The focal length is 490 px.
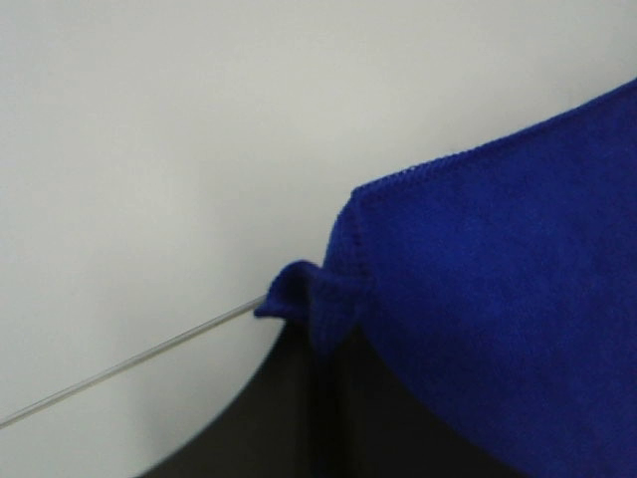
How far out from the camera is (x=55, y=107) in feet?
1.096

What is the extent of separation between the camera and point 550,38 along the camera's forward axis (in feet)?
1.100

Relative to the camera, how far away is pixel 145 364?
9.49 inches

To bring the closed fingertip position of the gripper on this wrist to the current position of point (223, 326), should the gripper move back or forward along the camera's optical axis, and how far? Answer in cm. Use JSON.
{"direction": "forward", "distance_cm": 12.8}

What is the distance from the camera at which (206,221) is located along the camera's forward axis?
28.3 cm

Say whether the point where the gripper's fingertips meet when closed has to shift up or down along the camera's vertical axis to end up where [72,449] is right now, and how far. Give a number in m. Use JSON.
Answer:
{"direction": "down", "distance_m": 0.073}

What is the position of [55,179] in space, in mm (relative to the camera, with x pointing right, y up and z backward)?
(-160, 23, -303)

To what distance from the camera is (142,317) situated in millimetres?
254

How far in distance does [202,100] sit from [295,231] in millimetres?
122

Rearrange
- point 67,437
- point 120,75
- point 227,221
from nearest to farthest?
point 67,437, point 227,221, point 120,75

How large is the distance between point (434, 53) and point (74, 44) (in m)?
0.261

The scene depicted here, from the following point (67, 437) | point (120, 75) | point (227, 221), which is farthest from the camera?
point (120, 75)

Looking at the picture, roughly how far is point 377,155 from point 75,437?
0.215 meters

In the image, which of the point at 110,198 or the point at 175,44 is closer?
the point at 110,198

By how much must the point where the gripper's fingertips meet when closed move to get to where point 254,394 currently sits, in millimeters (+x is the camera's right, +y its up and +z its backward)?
(-10, 3, 40)

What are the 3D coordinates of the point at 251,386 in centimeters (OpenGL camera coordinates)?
(-1.1, -2.9, -8.3)

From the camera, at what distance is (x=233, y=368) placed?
0.237 metres

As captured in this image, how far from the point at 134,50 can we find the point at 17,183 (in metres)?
0.126

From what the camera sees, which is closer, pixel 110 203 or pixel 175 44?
pixel 110 203

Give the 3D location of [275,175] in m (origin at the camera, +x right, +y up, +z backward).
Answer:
(-0.025, 0.025, -0.297)

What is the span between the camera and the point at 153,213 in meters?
0.288

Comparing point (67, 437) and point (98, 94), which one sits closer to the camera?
point (67, 437)

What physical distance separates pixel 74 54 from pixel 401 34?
23.6cm

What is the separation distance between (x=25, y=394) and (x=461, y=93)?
0.297 m

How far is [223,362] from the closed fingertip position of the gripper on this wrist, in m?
0.133

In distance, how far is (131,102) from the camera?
0.334m

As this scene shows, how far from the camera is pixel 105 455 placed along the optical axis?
0.220m
